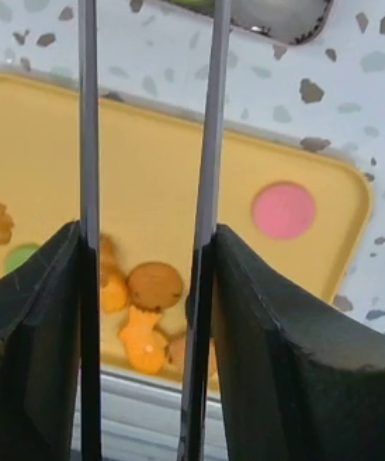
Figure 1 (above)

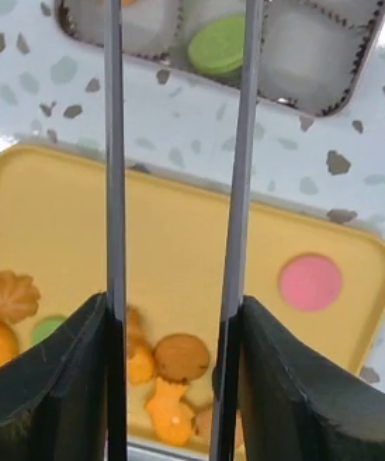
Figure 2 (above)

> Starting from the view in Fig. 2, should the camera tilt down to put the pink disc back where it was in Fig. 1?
Yes.
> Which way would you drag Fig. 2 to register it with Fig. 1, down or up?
Up.
